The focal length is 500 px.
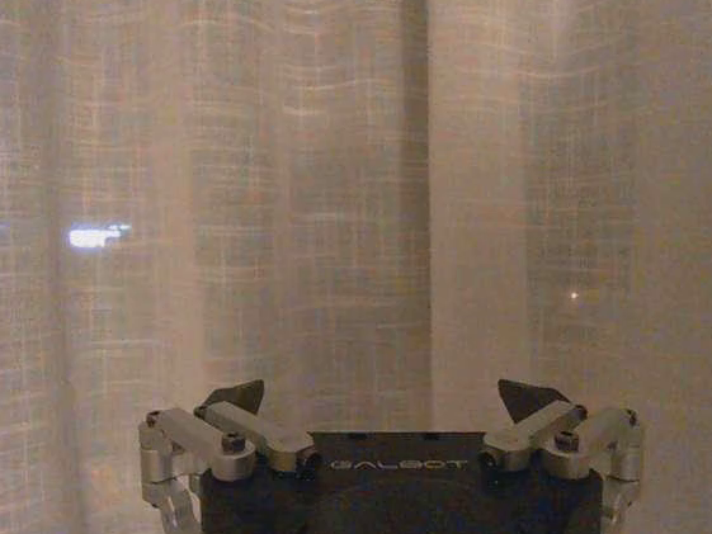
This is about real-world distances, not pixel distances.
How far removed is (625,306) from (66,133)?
46.6cm

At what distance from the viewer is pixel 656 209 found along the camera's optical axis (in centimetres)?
32.5

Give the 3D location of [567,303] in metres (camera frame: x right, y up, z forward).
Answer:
(0.152, -0.026, 0.356)

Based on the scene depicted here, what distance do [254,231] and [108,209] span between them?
138 mm

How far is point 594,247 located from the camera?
34.5 cm

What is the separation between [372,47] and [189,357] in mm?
304

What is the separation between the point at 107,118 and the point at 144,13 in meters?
0.098

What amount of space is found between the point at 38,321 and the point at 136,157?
0.158m

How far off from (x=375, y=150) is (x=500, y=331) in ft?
0.609

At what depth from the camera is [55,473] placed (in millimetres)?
405

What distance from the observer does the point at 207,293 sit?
398mm

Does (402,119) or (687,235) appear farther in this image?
(402,119)

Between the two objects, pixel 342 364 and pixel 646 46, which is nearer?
pixel 646 46

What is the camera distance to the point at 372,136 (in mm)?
432

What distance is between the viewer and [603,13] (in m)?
0.334

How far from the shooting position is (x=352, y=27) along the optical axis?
0.426m

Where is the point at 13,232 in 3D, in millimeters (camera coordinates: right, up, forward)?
(-268, 27, 389)

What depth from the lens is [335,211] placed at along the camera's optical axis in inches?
16.98

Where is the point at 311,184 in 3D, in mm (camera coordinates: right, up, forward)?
(-38, 70, 429)

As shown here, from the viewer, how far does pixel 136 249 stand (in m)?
0.430
